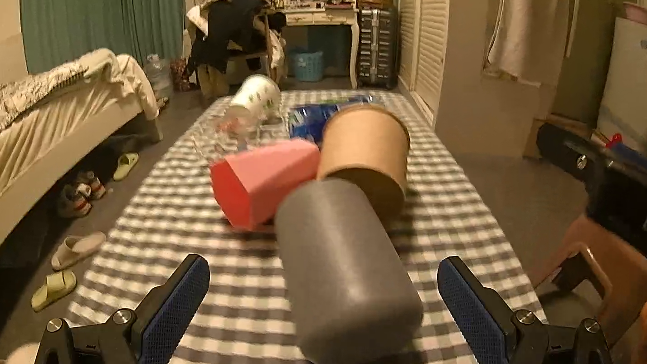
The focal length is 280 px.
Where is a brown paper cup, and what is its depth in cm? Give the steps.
Pixel: (367, 143)
Edges: (321, 154), (406, 167)
Apparent span = √((406 − 321)² + (167 − 154)²) = 86 px
Actual span ≈ 7.1 cm
Distance = focal length × actual span ÷ apparent span = 280 × 7.1 ÷ 86 = 23.1 cm
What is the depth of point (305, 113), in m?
0.300
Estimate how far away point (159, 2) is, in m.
2.411
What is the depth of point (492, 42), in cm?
103.4
